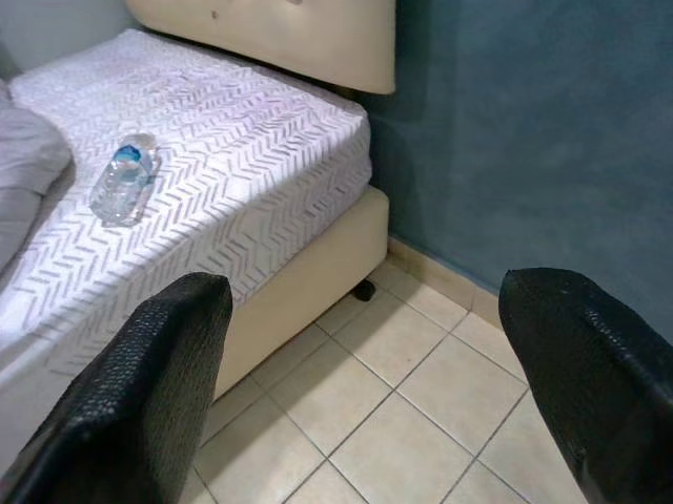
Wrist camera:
What's the distance between the surface at (382, 255) and the surface at (135, 270)? 58 centimeters
Compute the depth of the surface at (433, 365) in camera coordinates. 90 centimeters
What depth does the camera see the surface at (92, 79) at? 99 centimeters
What's the range from the camera to the surface at (135, 270)? 56 centimeters
